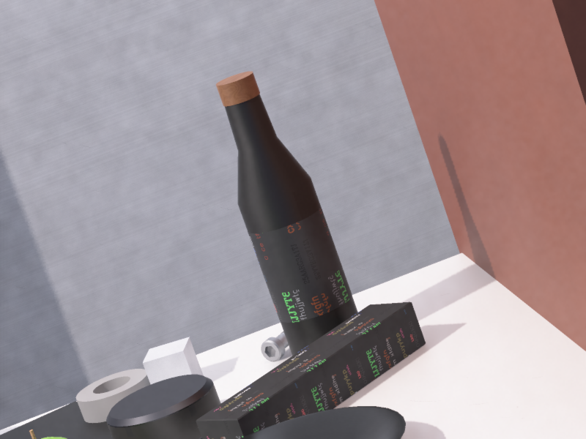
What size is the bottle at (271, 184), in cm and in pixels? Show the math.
Physical size: about 21.0 cm
Edge pixels: (233, 75), (325, 333)
Apparent size = sqrt((325 - 233)^2 + (333 - 75)^2) = 274 px
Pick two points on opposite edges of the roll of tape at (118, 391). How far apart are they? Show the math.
Physical size: about 5.9 cm
Edge pixels: (81, 410), (147, 377)
Apparent size = sqrt((147 - 81)^2 + (410 - 377)^2) = 74 px
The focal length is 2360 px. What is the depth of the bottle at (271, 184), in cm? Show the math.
Distance from the camera = focal length * physical size / apparent size = 2360 * 21.0 / 274 = 180.9 cm
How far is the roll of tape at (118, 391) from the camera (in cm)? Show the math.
Distance from the camera = focal length * physical size / apparent size = 2360 * 5.9 / 74 = 188.2 cm
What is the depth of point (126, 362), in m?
4.157
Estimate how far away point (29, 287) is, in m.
4.101
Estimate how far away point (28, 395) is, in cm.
413.3
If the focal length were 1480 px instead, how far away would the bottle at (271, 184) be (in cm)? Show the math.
Distance from the camera = focal length * physical size / apparent size = 1480 * 21.0 / 274 = 113.4 cm
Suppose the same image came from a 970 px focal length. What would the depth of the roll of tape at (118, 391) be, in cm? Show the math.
Distance from the camera = focal length * physical size / apparent size = 970 * 5.9 / 74 = 77.3 cm
